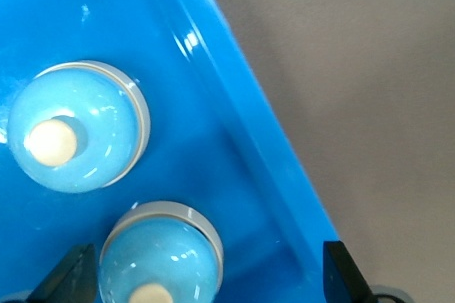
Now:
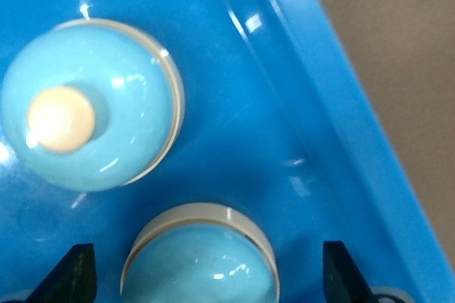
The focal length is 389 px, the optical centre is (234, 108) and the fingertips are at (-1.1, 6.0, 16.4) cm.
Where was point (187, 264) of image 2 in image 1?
[149, 247]
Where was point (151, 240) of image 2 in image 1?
[124, 229]
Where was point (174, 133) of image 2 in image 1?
[141, 146]
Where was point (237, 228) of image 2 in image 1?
[190, 222]
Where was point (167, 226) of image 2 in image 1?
[137, 218]
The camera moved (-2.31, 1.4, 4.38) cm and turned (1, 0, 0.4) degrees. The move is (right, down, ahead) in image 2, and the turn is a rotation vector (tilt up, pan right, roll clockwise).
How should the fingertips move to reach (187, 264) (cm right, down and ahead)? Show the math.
In image 1: (149, 247)
Lens distortion: small
Corrected for the turn = (149, 247) rotated by (-1, 0, -0.4) degrees = (149, 255)
Disparity in x = 149 - 187 = -38 px
Pixels from centre = 149 - 234 = -85 px
Depth = (focal length × move right - pixels from centre × move ahead) / disparity = (389 × (-2.31) - (-85) × 4.38) / (-38) = (-898.59 - (-372.3)) / (-38) = -526.29 / (-38) = 13.8 cm
Right of the camera = (x - centre x) × depth / focal length = (187 - 234) × 13.8 / 389 = -1.7 cm
Down from the camera = (y - centre y) × depth / focal length = (264 - 108) × 13.8 / 389 = 5.5 cm
From the fingertips = (right, down, depth) - fingertips = (-1.7, 5.5, 13.8) - (-1.1, 6.0, 16.4) = (-0.6, -0.5, -2.6) cm
Between the fingers? yes
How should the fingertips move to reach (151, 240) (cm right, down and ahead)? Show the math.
In image 1: (124, 229)
Lens distortion: small
Corrected for the turn = (124, 229) rotated by (-1, 0, -0.4) degrees = (124, 237)
Disparity in x = 124 - 151 = -27 px
Pixels from centre = 124 - 234 = -110 px
Depth = (focal length × move right - pixels from centre × move ahead) / disparity = (389 × (-2.31) - (-110) × 4.38) / (-27) = (-898.59 - (-481.8)) / (-27) = -416.79 / (-27) = 15.4 cm
Right of the camera = (x - centre x) × depth / focal length = (151 - 234) × 15.4 / 389 = -3.3 cm
Down from the camera = (y - centre y) × depth / focal length = (240 - 108) × 15.4 / 389 = 5.2 cm
From the fingertips = (right, down, depth) - fingertips = (-3.3, 5.2, 15.4) - (-1.1, 6.0, 16.4) = (-2.2, -0.8, -1.0) cm
Between the fingers? maybe
